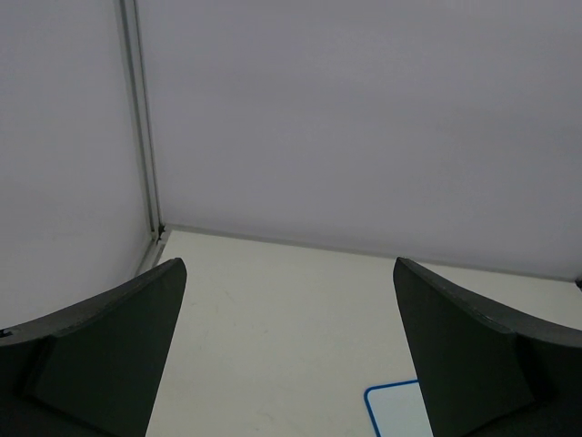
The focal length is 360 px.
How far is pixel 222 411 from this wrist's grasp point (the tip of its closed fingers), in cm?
54.6

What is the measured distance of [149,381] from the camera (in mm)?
112

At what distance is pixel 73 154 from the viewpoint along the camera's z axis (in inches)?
20.50

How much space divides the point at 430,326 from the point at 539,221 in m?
0.955

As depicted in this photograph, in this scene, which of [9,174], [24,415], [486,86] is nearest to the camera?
[24,415]

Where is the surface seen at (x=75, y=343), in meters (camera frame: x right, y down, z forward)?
(-0.046, 0.025, 0.074)

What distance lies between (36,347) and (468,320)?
0.093 metres

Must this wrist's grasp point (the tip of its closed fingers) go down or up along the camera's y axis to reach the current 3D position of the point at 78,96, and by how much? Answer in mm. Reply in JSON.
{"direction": "up", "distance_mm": 202}

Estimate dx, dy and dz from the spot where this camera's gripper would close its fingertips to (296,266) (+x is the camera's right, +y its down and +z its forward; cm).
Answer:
(0.8, 8.4, 71.7)

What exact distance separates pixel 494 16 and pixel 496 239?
0.538m

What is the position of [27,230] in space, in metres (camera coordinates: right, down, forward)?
(-0.334, 0.008, 0.443)

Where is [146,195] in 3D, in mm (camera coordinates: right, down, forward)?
(-345, -68, 835)

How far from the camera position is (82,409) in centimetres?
7.7

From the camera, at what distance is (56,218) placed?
50.3cm

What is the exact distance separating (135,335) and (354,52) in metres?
0.655

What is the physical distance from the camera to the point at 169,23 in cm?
62.0

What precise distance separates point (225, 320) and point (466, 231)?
2.064ft

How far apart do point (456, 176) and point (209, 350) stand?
25.29 inches

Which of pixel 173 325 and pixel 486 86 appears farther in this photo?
pixel 486 86

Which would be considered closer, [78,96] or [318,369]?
[78,96]

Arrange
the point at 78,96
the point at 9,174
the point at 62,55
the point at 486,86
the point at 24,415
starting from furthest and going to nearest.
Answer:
the point at 486,86, the point at 78,96, the point at 62,55, the point at 9,174, the point at 24,415

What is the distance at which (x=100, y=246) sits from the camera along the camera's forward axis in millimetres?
646

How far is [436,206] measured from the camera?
85.2 centimetres

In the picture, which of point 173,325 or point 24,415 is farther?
point 173,325

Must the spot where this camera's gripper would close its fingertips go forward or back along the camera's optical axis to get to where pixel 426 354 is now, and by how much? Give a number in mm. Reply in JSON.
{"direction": "back", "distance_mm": 34}

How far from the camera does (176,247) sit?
863mm

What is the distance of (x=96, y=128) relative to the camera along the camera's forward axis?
22.82 inches
